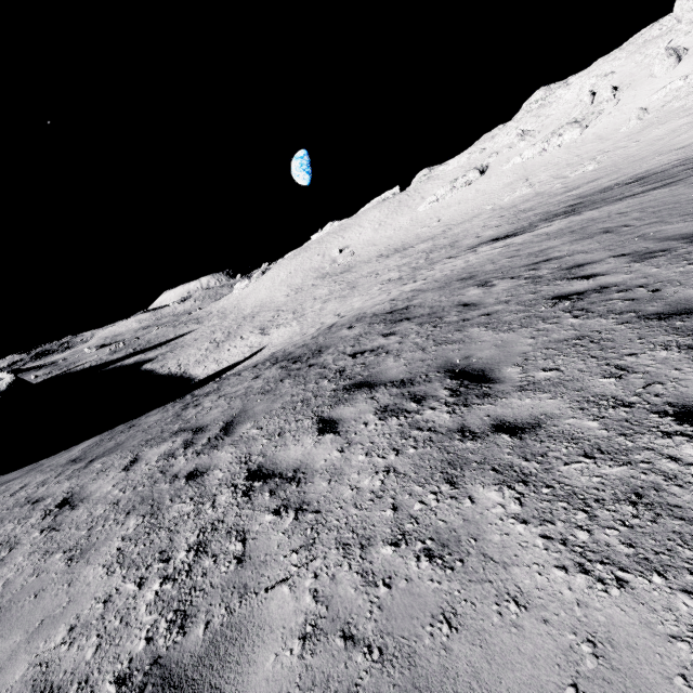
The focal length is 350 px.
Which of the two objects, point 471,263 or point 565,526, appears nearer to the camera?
point 565,526

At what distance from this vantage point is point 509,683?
60.5 inches

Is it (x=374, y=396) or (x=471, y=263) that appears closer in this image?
(x=374, y=396)

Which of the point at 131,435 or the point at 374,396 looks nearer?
the point at 374,396

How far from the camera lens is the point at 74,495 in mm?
5887

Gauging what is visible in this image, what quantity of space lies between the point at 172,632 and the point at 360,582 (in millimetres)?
1411

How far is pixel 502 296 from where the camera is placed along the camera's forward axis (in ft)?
25.4

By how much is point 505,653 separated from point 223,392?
9.45 meters

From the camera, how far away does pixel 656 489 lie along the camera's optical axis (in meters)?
2.12

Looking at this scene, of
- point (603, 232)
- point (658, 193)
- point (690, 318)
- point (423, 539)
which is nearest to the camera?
point (423, 539)

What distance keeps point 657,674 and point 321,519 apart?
7.08ft

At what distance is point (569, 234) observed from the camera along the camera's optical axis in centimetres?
1231

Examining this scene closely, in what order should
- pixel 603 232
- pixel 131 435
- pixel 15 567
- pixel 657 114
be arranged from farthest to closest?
pixel 657 114 → pixel 603 232 → pixel 131 435 → pixel 15 567

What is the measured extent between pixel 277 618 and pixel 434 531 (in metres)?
1.18

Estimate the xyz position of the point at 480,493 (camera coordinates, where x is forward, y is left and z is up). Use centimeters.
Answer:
(260, -100, -110)

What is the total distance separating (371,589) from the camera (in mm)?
2193

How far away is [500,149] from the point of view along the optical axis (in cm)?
6250

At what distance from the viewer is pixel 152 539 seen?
3.67 m

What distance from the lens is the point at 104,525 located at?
4352mm

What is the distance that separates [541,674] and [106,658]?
2.82 metres

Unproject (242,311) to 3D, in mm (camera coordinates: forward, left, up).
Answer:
(74312, 22410, 7547)

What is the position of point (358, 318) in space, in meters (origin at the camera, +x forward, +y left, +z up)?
(13.55, -0.49, 1.08)

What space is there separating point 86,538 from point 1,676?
1.66 m
